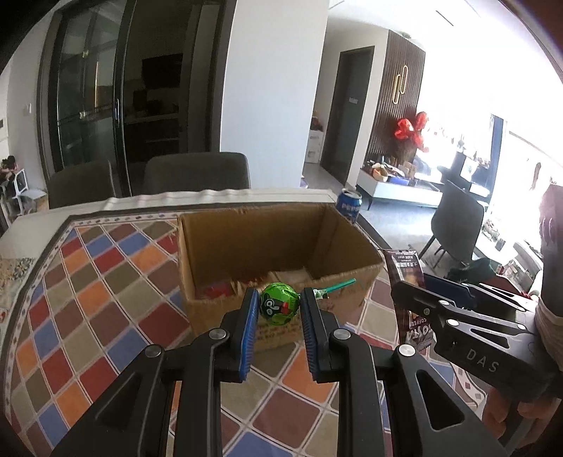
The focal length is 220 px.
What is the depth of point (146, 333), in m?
0.267
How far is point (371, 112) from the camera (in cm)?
209.6
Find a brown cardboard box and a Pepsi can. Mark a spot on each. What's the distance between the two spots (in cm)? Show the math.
Brown cardboard box: at (235, 245), depth ≈ 32.5 cm
Pepsi can: at (348, 202), depth ≈ 49.7 cm
Offset across the image ≈ 25.4 cm
Depth offset = 49.7 − 32.5 = 17.2 cm
Distance = √(offset across the image² + depth offset²) = √(25.4² + 17.2²) = 30.7 cm
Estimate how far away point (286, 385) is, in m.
0.244
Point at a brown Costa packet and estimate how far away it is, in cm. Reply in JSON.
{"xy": [403, 265], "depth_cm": 15.9}
